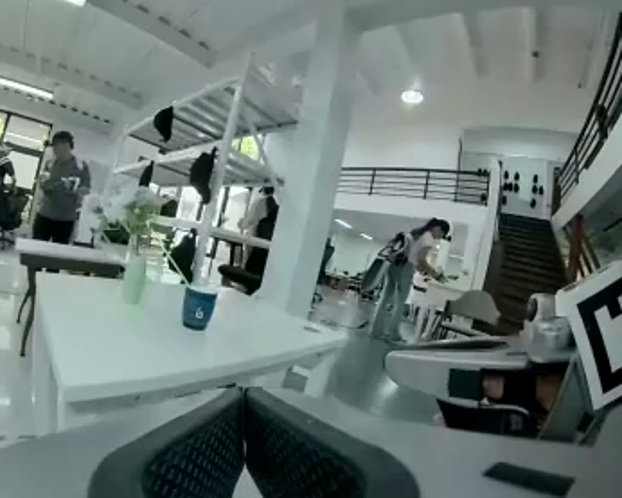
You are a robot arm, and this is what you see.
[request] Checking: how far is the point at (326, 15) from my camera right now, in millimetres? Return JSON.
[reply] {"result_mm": 1804}
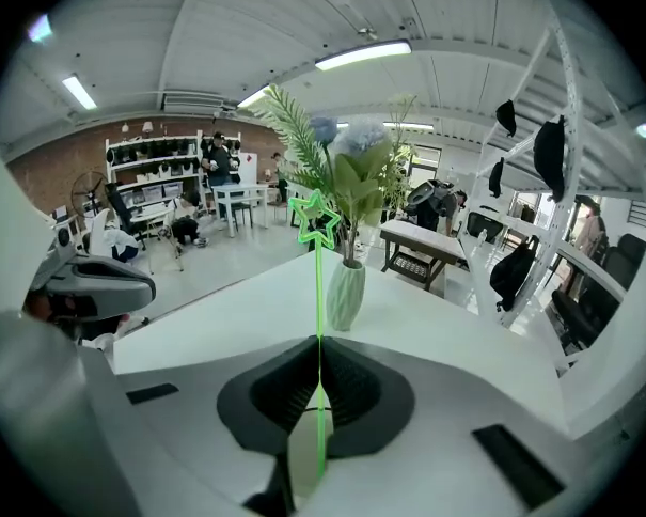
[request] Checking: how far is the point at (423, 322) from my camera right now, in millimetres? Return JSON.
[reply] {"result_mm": 331}
